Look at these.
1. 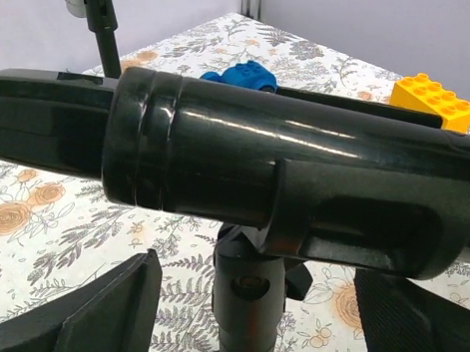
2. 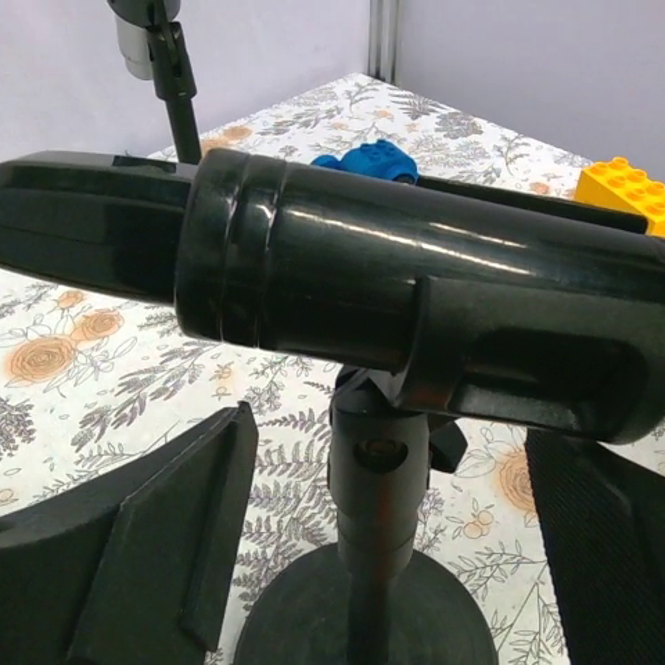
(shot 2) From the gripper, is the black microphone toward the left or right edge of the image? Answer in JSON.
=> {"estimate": "right"}
